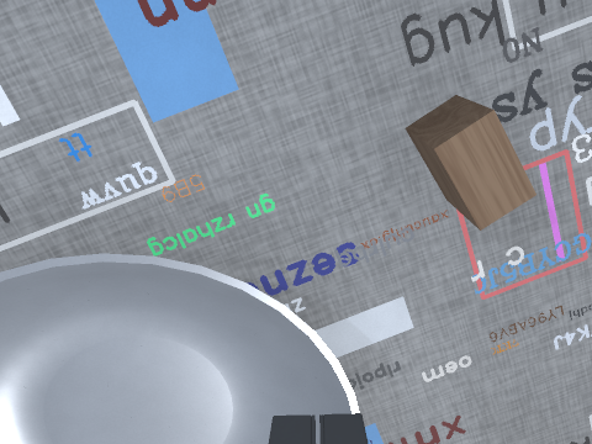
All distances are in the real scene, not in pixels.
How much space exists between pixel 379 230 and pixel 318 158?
0.134 feet

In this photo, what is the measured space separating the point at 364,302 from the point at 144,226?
9.9 centimetres

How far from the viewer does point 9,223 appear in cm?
21.8

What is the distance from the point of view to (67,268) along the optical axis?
7.53 inches

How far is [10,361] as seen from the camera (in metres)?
0.230

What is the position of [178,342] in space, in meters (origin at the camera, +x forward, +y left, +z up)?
(0.239, 0.050, -0.051)

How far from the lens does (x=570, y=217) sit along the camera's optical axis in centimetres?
24.2

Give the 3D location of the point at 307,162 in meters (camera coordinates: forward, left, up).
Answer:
(0.221, -0.005, 0.024)

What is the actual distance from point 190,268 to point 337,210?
6.9cm

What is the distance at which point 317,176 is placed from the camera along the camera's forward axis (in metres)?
0.224

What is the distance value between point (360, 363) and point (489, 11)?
158 millimetres

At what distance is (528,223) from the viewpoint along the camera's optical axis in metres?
0.241

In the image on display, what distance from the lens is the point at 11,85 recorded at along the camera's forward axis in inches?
7.91

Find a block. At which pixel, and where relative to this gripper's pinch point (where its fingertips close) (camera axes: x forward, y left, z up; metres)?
(471,160), offset (0.077, -0.056, 0.066)

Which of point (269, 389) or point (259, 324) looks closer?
point (259, 324)

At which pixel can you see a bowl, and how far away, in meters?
(121,358), 0.239 meters

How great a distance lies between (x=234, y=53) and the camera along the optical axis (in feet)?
0.670
